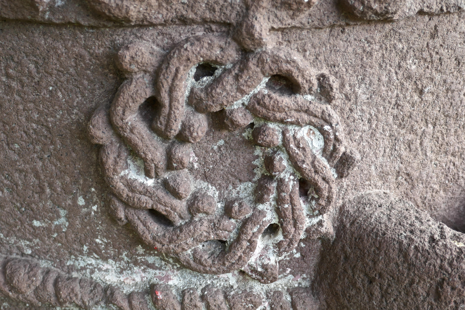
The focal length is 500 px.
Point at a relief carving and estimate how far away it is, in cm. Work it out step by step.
Location: (234, 107)
Edges: (102, 105), (333, 194)
Size in the image = √((333 − 102)² + (194 − 105)²) = 248 px
Real size ≈ 25.7 cm
Depth = focal length × real size ÷ size in the image = 500 × 25.7 ÷ 248 = 51.8 cm
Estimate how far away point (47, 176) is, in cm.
56.8
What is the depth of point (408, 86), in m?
0.561
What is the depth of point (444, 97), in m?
0.591
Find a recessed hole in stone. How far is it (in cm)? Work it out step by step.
Location: (148, 109)
Edges: (143, 121), (154, 96)
Size in the image = √((154 − 143)² + (121 − 96)²) = 27 px
Real size ≈ 2.8 cm
Depth = focal length × real size ÷ size in the image = 500 × 2.8 ÷ 27 = 51.9 cm
